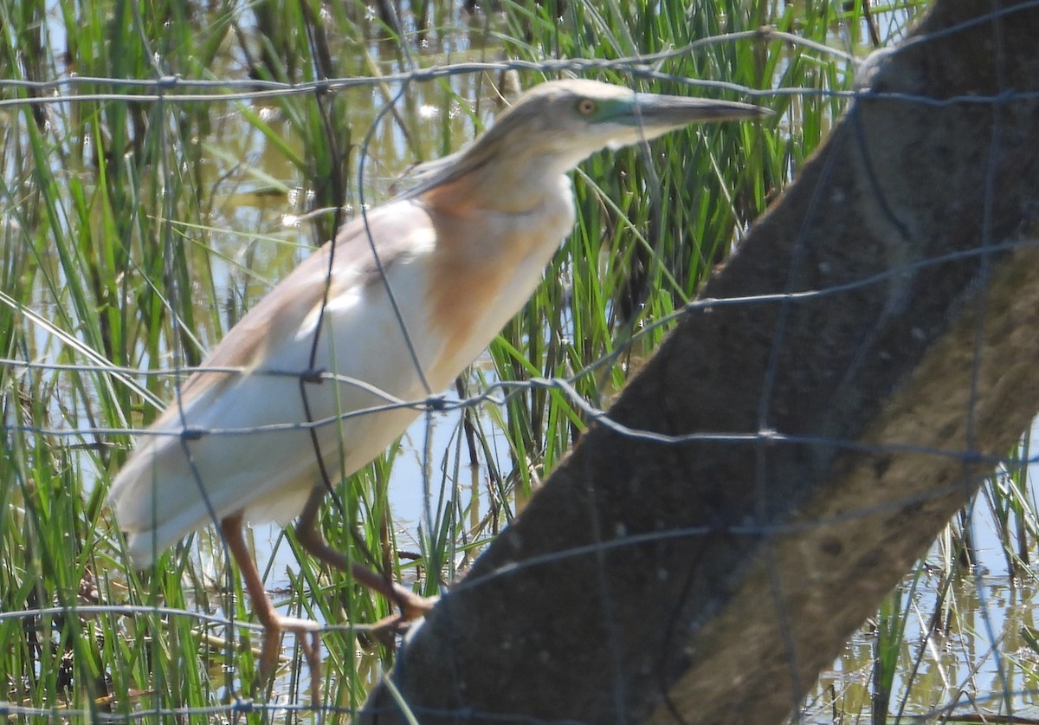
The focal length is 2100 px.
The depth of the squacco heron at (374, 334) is 90.7 cm.
